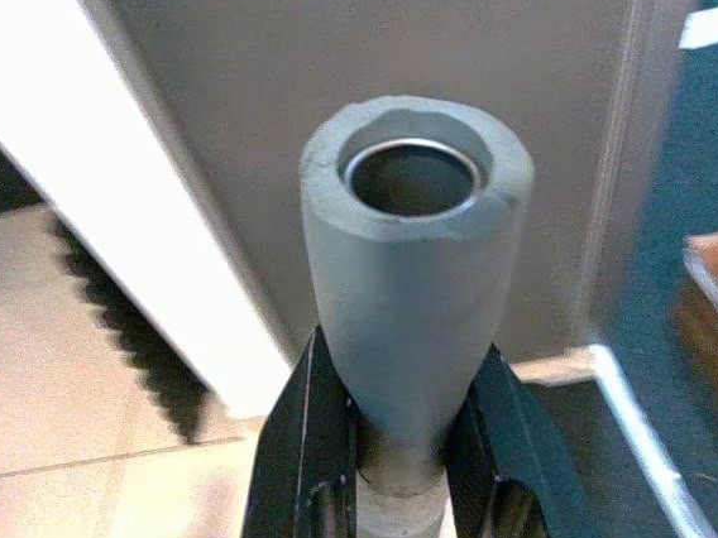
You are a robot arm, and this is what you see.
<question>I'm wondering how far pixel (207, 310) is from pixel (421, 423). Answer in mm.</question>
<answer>654</answer>
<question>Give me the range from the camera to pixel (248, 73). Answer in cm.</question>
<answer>50</answer>
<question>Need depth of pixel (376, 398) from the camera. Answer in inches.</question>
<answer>3</answer>
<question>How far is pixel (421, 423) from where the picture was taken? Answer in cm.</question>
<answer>7</answer>
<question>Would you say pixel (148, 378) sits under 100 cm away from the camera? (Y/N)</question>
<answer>Y</answer>
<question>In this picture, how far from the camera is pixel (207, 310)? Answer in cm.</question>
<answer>69</answer>
